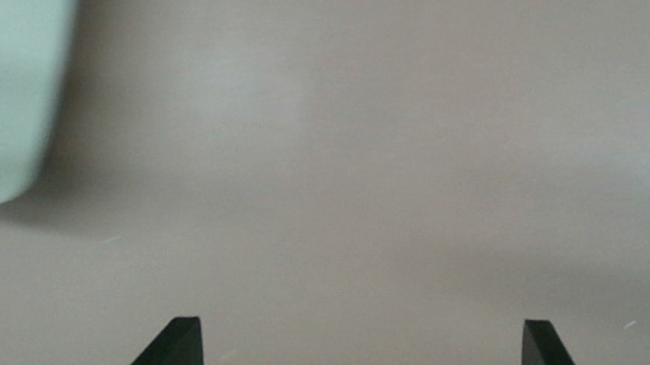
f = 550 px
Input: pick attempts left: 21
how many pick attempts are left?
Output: 21 attempts
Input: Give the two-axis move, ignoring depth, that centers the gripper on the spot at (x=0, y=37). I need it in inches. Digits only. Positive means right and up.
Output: [-10.4, 4.7]
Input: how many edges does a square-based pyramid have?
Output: a square-based pyramid has eight edges.
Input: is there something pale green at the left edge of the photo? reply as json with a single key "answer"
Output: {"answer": "yes"}
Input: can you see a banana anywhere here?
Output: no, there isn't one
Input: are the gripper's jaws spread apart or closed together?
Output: spread apart
